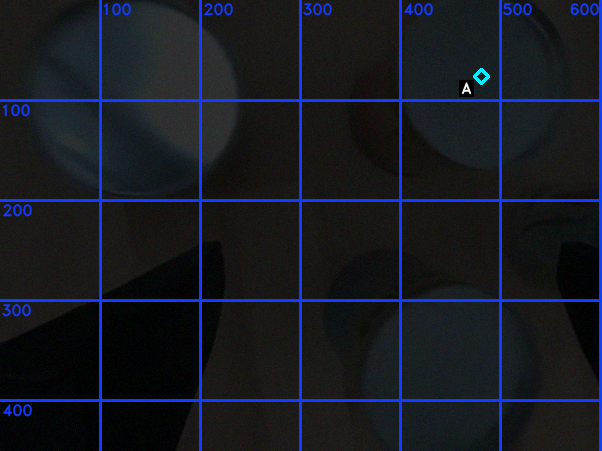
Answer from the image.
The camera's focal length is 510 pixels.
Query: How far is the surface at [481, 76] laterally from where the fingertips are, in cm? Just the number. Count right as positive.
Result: 3.5
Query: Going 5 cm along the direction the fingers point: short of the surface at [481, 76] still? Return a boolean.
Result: true
